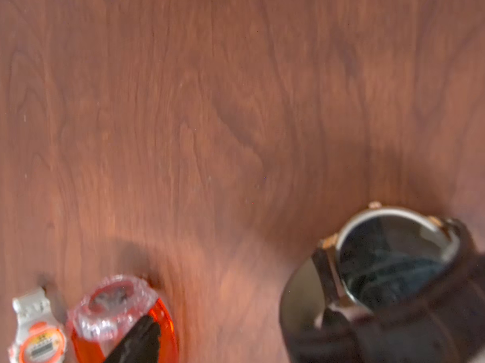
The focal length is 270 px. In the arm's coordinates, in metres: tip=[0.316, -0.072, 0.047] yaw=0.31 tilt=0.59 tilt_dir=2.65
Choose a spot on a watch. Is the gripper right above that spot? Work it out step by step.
Watch: at (36, 351)
Spot straight below the gripper: (276, 276)
Error right in the image ≈ -0.171 m
Error up in the image ≈ -0.076 m
Image right, in the arm's axes = (cos(yaw), sin(yaw)) = (cos(0.31), sin(0.31)) = (0.952, 0.305)
Image up, in the arm's axes = (-sin(yaw), cos(yaw)) = (-0.305, 0.952)
Move = error right · image right + error up · image up = -0.171 · (0.952, 0.305) + (-0.076) · (-0.305, 0.952) = (-0.140, -0.125) m
Target = tip + move = (0.316, -0.072) + (-0.140, -0.125) = (0.176, -0.197) m
Distance to move = √((-0.140)² + (-0.125)²) = 0.188 m
Lined up (within 0.02 m)? 0.188 ≥ 0.02, so no
